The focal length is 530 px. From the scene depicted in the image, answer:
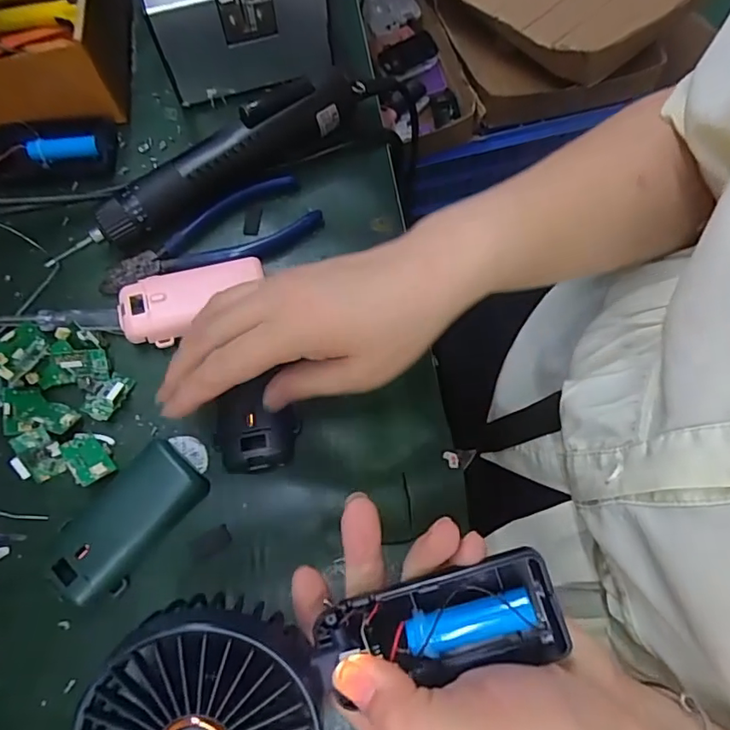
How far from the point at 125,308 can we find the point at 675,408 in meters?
0.31

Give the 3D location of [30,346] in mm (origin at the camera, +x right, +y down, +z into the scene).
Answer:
(-208, -11, 329)

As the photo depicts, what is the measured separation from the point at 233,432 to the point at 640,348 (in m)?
0.25

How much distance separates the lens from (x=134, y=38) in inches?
17.17

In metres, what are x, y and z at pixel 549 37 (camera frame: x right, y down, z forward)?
(0.314, -0.557, 0.901)

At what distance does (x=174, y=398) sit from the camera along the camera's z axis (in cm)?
27.1

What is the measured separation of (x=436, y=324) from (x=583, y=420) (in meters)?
0.10

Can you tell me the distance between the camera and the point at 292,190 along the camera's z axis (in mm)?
385

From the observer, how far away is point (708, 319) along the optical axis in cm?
22.2

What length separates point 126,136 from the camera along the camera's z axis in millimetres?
407

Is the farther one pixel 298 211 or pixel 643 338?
pixel 298 211

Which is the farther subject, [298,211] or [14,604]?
[298,211]

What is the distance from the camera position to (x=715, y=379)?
0.21m

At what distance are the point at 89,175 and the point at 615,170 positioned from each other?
353 millimetres

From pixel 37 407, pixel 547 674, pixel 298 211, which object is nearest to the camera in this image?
pixel 547 674

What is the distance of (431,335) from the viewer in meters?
0.27

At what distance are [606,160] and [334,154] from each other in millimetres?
187

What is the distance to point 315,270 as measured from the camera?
0.27 m

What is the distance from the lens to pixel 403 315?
0.27 m

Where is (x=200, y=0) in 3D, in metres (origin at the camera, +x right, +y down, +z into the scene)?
(-0.107, -0.237, 0.345)

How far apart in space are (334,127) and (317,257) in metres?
0.10

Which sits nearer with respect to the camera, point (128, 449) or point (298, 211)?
point (128, 449)

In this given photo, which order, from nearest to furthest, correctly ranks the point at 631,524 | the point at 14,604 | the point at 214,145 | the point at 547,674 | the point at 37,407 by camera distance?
the point at 547,674 < the point at 631,524 < the point at 14,604 < the point at 37,407 < the point at 214,145
